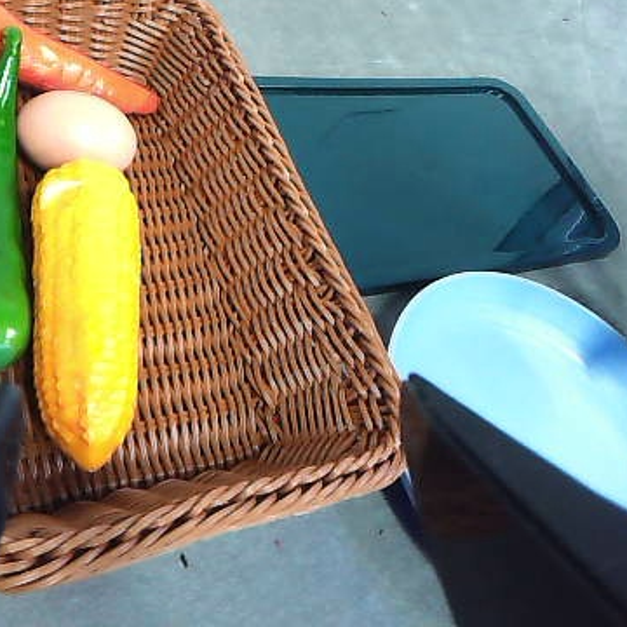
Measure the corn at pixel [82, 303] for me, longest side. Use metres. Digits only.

0.136

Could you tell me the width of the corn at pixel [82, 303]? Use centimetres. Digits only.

4.3

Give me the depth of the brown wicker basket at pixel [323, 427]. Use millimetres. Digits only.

347

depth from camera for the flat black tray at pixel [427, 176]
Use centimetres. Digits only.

53.8

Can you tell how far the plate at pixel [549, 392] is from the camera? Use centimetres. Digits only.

45.6

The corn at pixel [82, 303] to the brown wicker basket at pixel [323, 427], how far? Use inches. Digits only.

4.7

